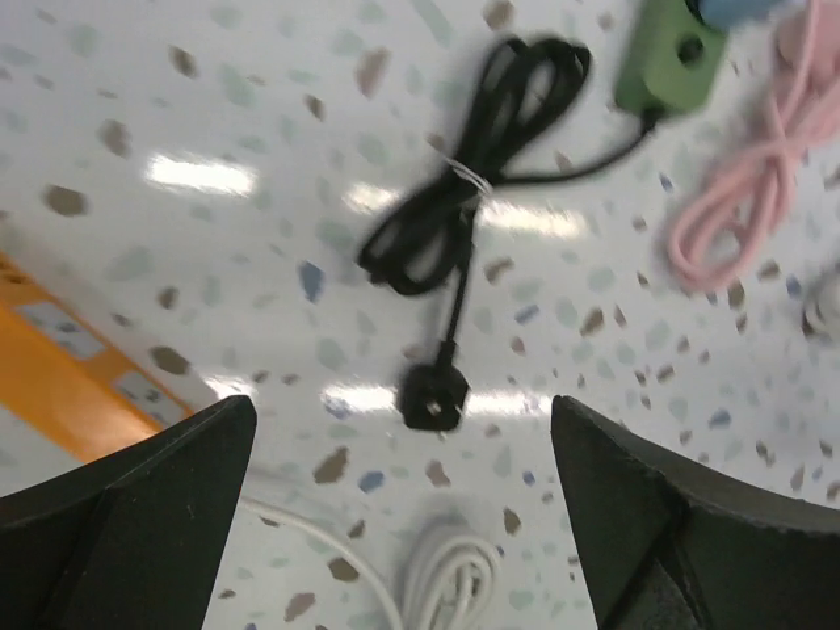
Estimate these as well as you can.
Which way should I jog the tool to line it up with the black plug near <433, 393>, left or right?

Right.

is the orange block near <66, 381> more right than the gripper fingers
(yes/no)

No.

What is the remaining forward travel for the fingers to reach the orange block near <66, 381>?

4.6 cm.

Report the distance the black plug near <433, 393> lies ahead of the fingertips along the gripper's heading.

7.7 cm.

